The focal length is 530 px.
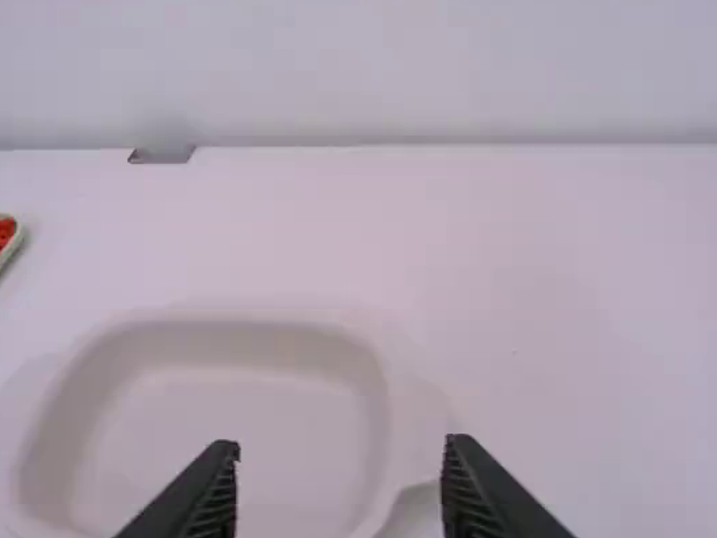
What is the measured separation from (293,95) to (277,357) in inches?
12.03

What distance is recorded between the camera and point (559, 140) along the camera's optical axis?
21.63 inches

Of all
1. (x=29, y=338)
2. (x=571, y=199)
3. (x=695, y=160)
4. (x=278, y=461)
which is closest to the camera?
(x=278, y=461)

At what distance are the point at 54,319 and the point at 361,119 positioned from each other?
0.337m

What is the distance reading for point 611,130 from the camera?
1.775 feet

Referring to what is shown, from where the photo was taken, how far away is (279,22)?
0.485m

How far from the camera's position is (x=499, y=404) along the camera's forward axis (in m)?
0.314

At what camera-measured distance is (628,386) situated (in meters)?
0.321

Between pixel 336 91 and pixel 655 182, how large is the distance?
30.6 cm

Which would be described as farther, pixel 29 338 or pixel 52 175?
pixel 52 175

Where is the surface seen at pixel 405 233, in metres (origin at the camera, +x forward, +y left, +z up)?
(0.434, -0.038, 0.029)

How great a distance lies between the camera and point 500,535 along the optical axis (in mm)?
64

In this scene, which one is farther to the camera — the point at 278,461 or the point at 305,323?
the point at 305,323

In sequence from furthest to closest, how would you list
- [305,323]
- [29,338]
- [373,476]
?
[29,338]
[305,323]
[373,476]

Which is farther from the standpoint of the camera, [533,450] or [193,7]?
[193,7]

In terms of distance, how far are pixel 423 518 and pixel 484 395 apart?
85 millimetres

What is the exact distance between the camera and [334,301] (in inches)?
14.94

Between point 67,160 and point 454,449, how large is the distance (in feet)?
1.862

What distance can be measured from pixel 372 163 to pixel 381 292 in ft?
0.581

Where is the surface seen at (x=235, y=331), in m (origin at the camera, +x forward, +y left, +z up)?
(0.322, 0.075, -0.038)

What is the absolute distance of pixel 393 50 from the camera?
1.634 ft

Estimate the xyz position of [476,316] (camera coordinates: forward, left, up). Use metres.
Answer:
(0.365, -0.080, -0.032)

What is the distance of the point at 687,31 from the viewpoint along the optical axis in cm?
47.8
